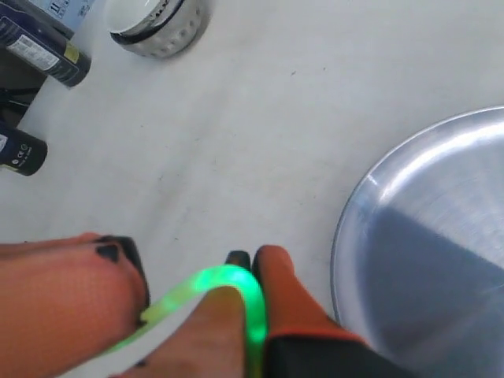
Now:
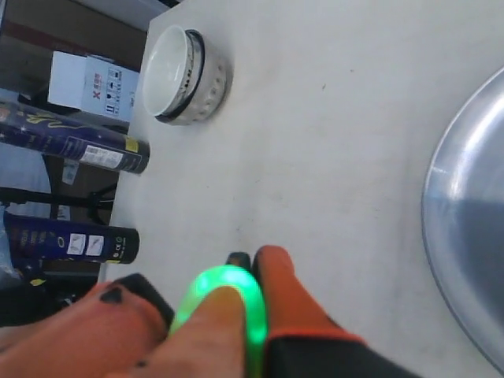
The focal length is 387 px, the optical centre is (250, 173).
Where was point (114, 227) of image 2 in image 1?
[22, 132]
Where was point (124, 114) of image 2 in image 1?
[68, 20]
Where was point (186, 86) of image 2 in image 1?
[157, 15]
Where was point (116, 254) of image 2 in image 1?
[15, 161]
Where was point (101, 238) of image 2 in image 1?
[5, 139]
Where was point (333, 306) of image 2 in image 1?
hidden
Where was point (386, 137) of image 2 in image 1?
[333, 141]
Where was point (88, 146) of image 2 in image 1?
[22, 36]
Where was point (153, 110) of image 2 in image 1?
[112, 26]
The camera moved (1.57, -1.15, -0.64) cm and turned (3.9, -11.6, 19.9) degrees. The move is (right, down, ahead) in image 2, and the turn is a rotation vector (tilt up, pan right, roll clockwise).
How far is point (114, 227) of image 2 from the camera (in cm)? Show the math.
In image 1: (22, 132)
Lens distortion: small
With the camera's turn undone = (22, 132) rotated by (-3.9, 11.6, -19.9) degrees = (120, 221)
Shift in x = 120 - 114 = 6 px, too small to triangulate
Depth by eye ~ 64.4 cm
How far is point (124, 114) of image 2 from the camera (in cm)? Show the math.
In image 1: (68, 20)
Lens distortion: small
With the camera's turn undone = (68, 20) rotated by (-3.9, 11.6, -19.9) degrees = (126, 111)
Shift in y = 111 - 114 = -3 px, too small to triangulate
Depth by eye ~ 156.3 cm
